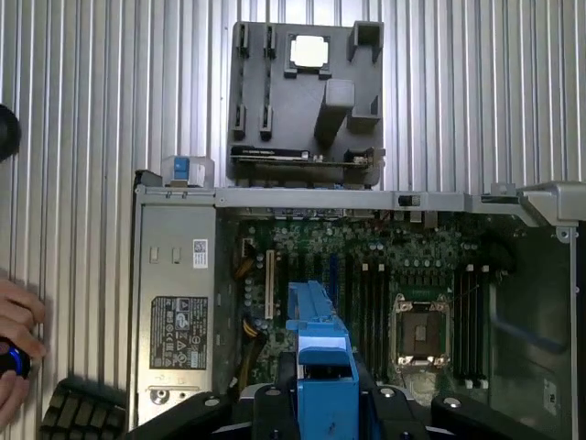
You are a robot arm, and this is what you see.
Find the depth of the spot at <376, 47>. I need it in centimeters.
48.1
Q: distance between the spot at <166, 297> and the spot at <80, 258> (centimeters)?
23.9
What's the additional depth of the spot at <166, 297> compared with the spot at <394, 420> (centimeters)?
23.3
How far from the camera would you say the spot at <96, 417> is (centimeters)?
44.3
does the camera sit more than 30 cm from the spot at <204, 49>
Yep.
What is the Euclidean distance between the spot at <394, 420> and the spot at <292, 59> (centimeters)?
47.2
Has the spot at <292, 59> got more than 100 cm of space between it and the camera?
Nope.
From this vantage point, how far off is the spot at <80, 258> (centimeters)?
48.1
